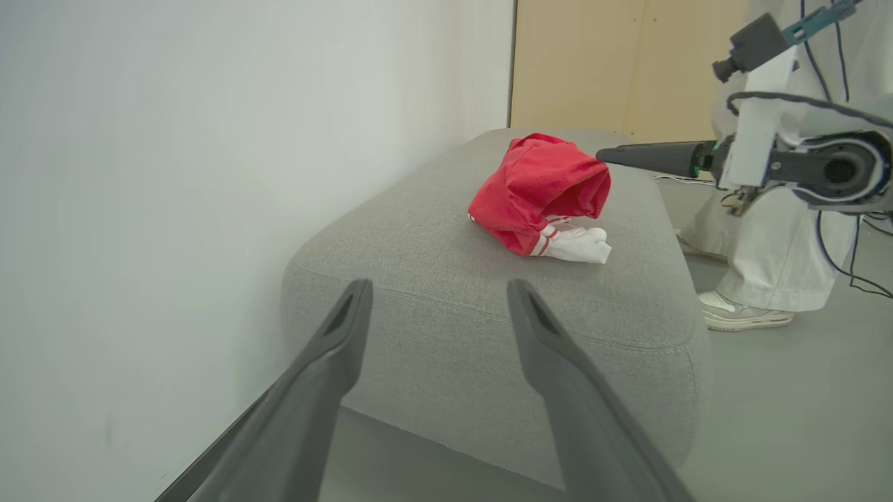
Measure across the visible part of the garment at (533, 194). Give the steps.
Physical span ≈ 14.2 cm
Edges: (478, 189), (605, 202)
Apparent span = √((605 - 478)² + (202 - 189)²) = 128 px
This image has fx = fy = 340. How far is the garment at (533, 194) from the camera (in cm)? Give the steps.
Distance = focal length × physical span / apparent span = 340 × 14.2 / 128 = 37.7 cm
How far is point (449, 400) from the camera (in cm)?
38.9
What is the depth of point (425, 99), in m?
0.961
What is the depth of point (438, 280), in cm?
39.4
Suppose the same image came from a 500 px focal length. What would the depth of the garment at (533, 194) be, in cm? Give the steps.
Distance = focal length × physical span / apparent span = 500 × 14.2 / 128 = 55.5 cm
